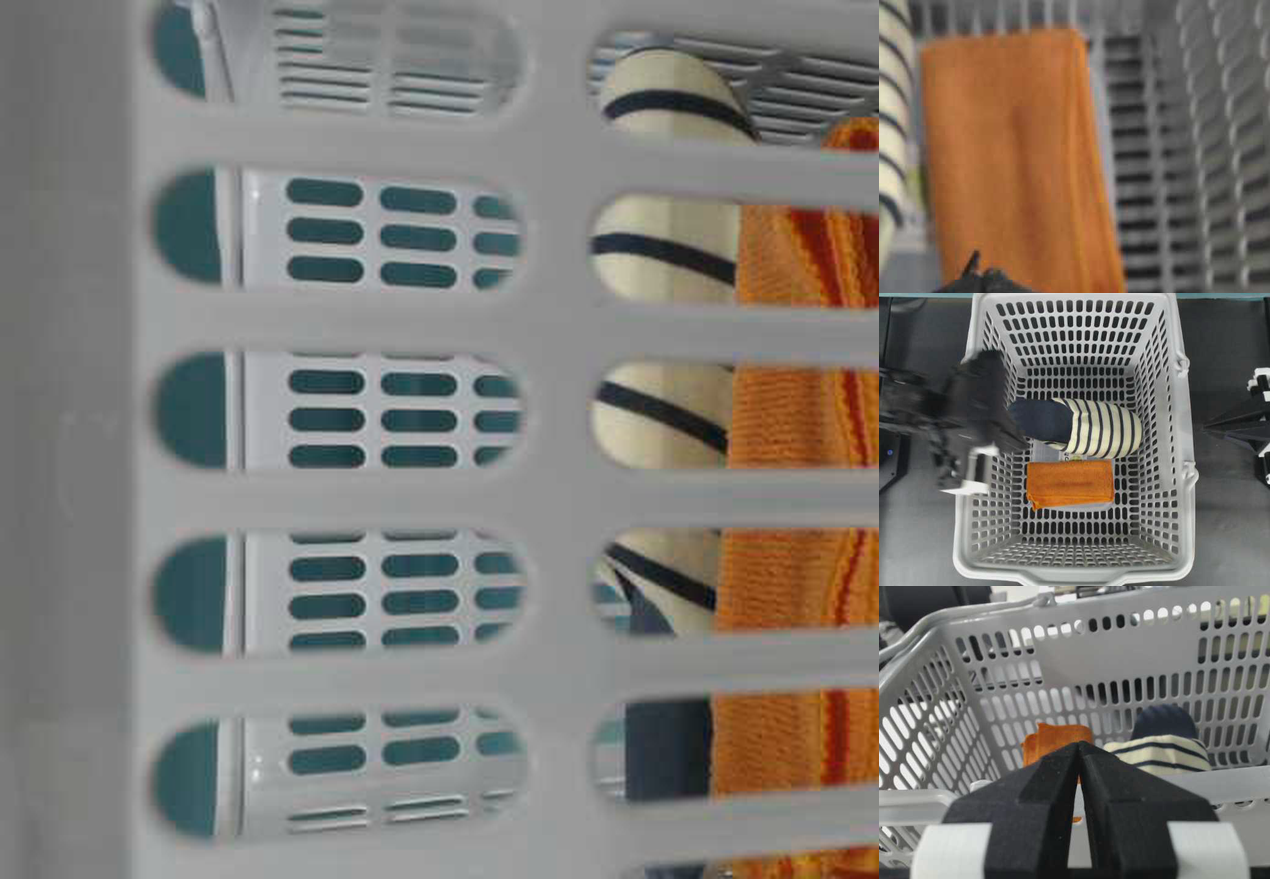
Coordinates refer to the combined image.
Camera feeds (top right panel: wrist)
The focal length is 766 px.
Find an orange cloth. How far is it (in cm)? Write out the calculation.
Pixel: (1013, 152)
Endpoints: (927, 204), (1103, 170)
Apparent size = sqrt((1103 - 927)**2 + (204 - 170)**2) = 179 px
Physical size ~ 8.7 cm
Depth = focal length * physical size / apparent size = 766 * 8.7 / 179 = 37.2 cm
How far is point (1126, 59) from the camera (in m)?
0.479
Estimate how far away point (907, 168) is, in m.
0.394
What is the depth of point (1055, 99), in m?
0.354
